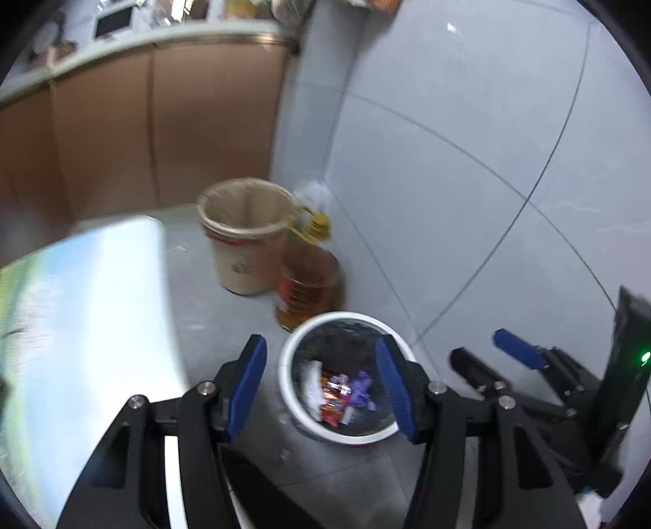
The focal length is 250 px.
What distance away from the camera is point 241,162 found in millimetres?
829

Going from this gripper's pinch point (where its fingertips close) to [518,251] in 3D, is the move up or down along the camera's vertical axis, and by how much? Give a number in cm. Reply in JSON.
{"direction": "up", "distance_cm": 6.2}

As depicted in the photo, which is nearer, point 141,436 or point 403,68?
point 141,436

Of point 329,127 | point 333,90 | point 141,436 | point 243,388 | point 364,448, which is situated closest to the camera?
point 141,436

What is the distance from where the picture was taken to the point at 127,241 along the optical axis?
0.730 ft

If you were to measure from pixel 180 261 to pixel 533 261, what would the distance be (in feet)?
3.114

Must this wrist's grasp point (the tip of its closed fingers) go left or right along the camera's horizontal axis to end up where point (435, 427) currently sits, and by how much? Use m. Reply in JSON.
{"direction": "right", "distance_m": 0.035}

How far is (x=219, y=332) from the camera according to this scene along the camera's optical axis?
65.9 cm

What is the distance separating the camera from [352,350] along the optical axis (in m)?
0.514

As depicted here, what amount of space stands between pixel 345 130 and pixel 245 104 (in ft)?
1.208

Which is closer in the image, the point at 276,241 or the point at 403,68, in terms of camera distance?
the point at 403,68

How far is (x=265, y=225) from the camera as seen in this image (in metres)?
0.799

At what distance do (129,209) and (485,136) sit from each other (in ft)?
3.730

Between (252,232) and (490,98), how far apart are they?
53.7 cm

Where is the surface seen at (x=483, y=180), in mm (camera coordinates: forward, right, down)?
(267, 217, -126)

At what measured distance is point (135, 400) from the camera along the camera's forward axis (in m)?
0.062

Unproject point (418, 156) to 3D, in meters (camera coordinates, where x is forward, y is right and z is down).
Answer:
(0.378, 0.169, -0.206)

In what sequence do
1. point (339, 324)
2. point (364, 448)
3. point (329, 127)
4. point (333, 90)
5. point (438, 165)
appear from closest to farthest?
point (438, 165), point (339, 324), point (364, 448), point (333, 90), point (329, 127)

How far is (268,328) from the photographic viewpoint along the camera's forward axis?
0.707m

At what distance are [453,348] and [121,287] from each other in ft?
1.468

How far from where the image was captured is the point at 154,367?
0.151m

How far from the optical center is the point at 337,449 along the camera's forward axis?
50.5cm

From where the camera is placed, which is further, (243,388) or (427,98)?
(427,98)

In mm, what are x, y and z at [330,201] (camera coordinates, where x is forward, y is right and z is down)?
(747, 26, -222)

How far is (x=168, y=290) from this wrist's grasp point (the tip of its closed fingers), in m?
0.161

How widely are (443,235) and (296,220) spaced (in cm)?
32.4

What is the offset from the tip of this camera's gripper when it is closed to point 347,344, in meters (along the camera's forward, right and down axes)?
(0.375, 0.054, 0.112)
